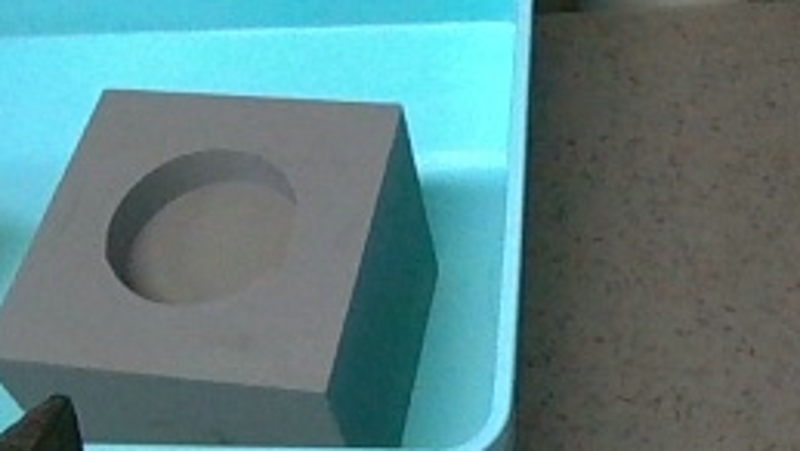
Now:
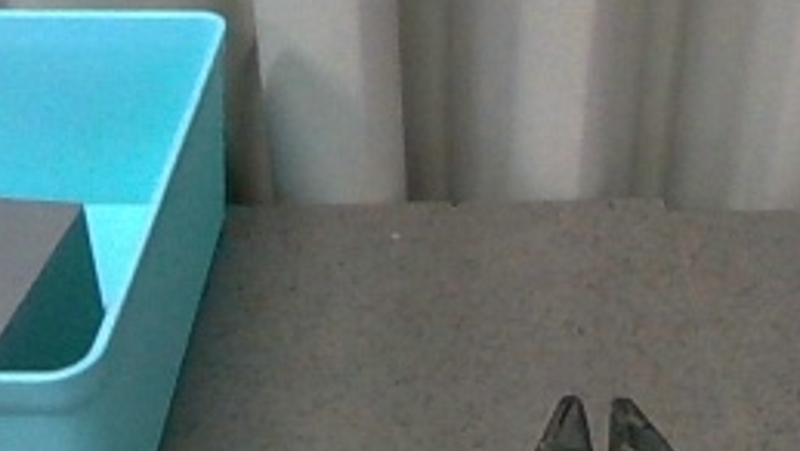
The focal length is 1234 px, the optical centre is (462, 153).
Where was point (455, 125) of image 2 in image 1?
out of view
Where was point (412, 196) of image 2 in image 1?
out of view
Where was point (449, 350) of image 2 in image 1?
out of view
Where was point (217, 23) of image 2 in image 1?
out of view
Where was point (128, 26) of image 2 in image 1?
out of view
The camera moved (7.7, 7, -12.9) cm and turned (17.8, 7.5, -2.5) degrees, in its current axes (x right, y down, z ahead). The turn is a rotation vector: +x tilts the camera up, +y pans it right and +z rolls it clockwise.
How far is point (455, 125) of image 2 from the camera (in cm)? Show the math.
Same point in image 1: out of view, so can't triangulate
Estimated depth ≈ 62.2 cm
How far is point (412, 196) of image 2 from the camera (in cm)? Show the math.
Same point in image 1: out of view, so can't triangulate
Estimated depth ≈ 63.3 cm
